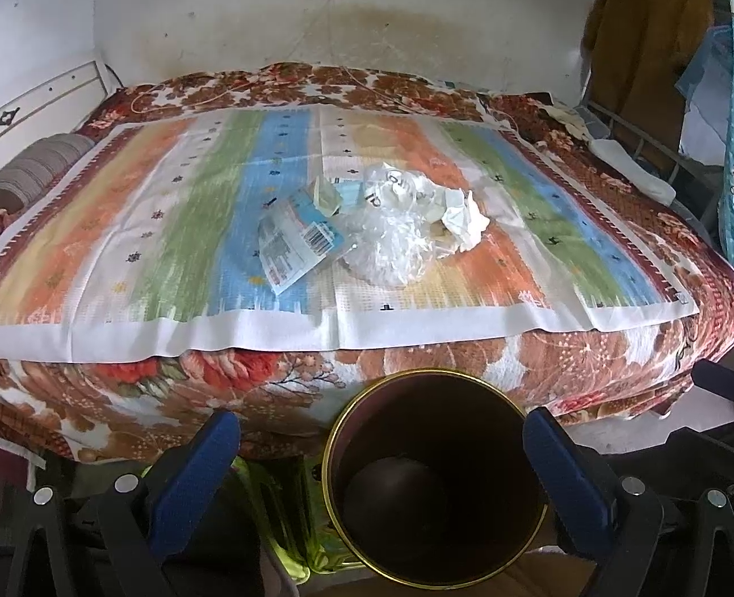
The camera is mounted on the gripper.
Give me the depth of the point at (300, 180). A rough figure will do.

583 millimetres.

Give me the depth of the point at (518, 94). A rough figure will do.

1224 millimetres.

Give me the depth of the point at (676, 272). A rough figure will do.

525 millimetres.

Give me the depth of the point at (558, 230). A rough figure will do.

578 millimetres.

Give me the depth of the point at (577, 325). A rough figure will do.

411 millimetres.

